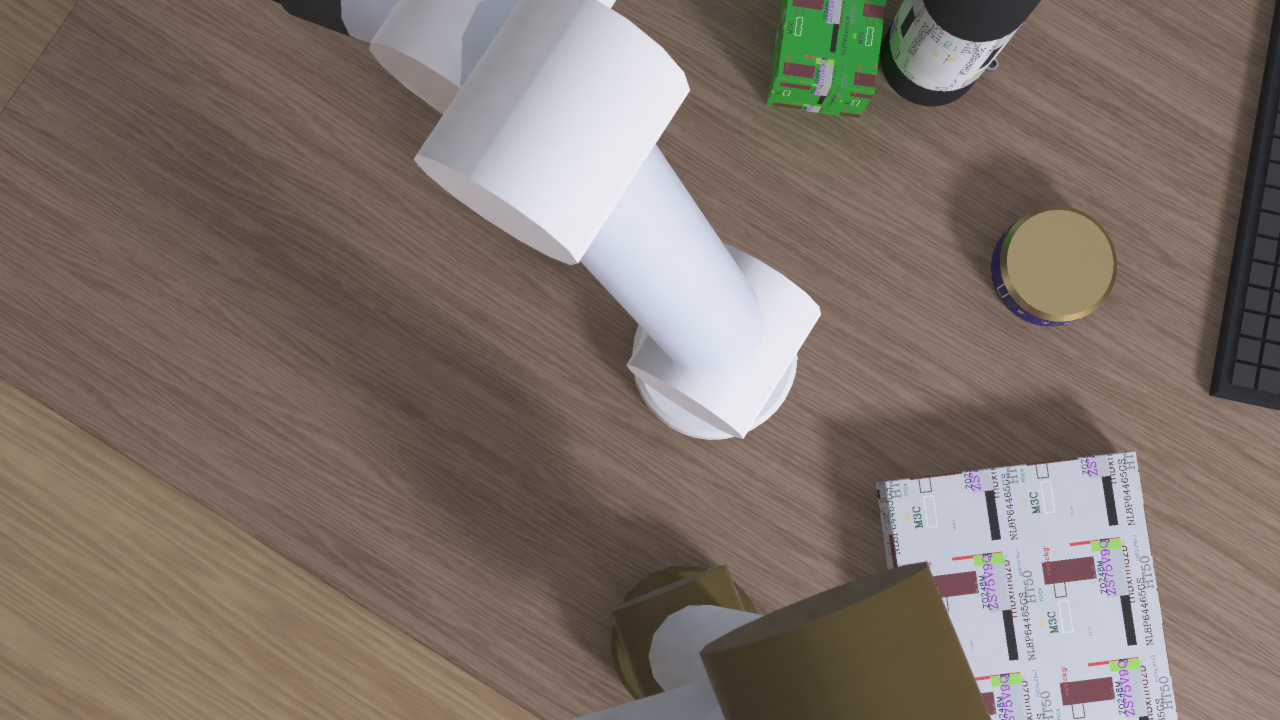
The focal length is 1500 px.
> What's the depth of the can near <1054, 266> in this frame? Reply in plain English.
The camera is 1078 mm from the can near <1054, 266>.
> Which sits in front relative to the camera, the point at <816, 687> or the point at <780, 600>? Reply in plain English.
That's the point at <816, 687>.
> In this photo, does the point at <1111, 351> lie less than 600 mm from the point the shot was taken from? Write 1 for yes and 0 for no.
0
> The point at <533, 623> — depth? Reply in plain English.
About 1078 mm.
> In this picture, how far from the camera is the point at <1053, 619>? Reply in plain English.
I'd estimate 1047 mm.
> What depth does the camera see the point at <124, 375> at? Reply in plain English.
The camera is 1094 mm from the point at <124, 375>.
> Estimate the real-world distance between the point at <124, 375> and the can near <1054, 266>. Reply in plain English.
It's about 679 mm.
